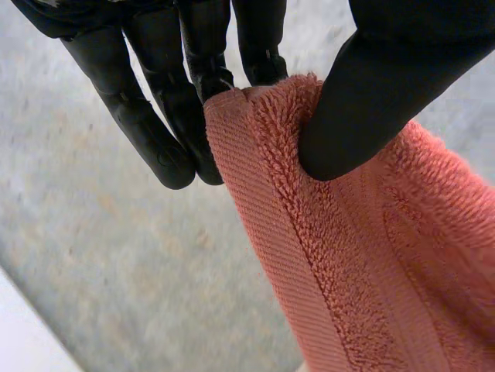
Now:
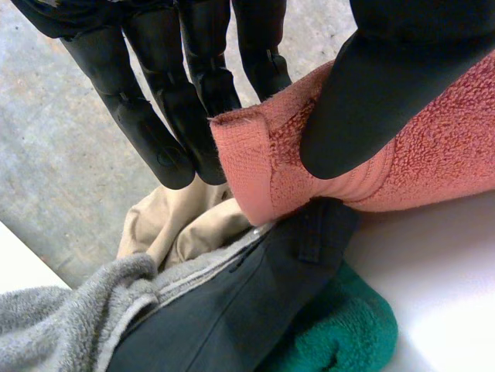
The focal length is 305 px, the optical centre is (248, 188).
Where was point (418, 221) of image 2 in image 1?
out of view
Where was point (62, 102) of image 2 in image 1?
[177, 297]
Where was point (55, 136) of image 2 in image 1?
[171, 329]
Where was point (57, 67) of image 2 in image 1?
[174, 266]
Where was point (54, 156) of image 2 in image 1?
[170, 349]
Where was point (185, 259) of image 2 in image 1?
out of view
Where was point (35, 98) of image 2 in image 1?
[155, 296]
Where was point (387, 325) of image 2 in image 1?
out of view
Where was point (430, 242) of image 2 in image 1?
out of view
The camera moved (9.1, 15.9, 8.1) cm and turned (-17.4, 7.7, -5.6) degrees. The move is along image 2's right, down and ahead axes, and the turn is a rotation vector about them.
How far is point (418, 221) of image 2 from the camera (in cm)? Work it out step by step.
In image 1: out of view, so can't triangulate
Estimated depth ≈ 24.9 cm
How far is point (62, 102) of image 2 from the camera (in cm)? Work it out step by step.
In image 1: (177, 297)
Lens distortion: small
With the camera's turn undone = (177, 297) rotated by (17.4, -7.7, 5.6) degrees = (131, 193)
Disparity in y = 193 - 102 = 91 px
Pixels from centre = 193 - 188 = 5 px
Depth = (focal length * move down - pixels from centre * move ahead) / disparity = (305 * 15.9 - 5 * 8.1) / 91 = (4849.5 - 40.5) / 91 = 4809 / 91 = 52.8 cm
